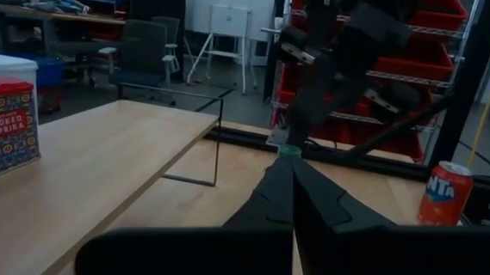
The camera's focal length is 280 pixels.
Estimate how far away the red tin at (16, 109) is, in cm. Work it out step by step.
Real span ~ 8.6 cm
Endpoints: (16, 78), (16, 166)
Span in the image = 166 - 78 = 88 px
Depth = focal length * real span / span in the image = 280 * 8.6 / 88 = 27.4 cm
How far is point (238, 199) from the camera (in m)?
0.537
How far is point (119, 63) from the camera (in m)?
3.331
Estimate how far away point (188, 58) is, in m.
5.024
